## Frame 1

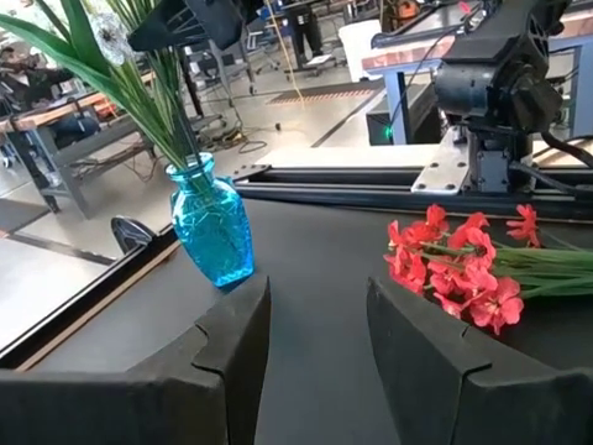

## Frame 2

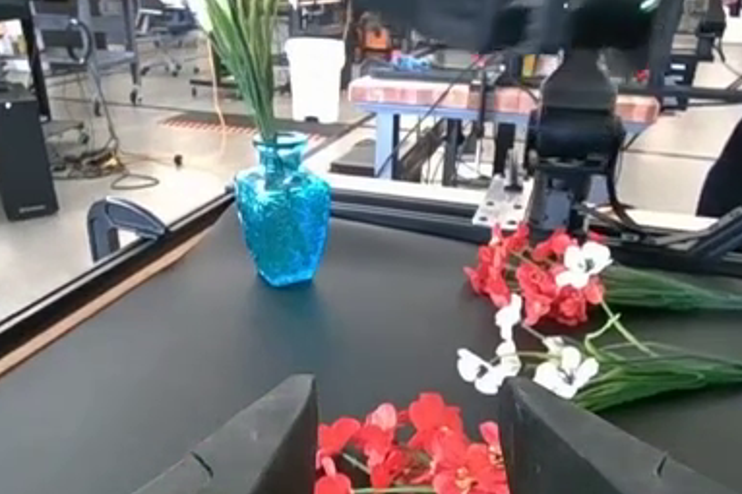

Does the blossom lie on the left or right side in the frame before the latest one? Left.
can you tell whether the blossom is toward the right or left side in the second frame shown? Right.
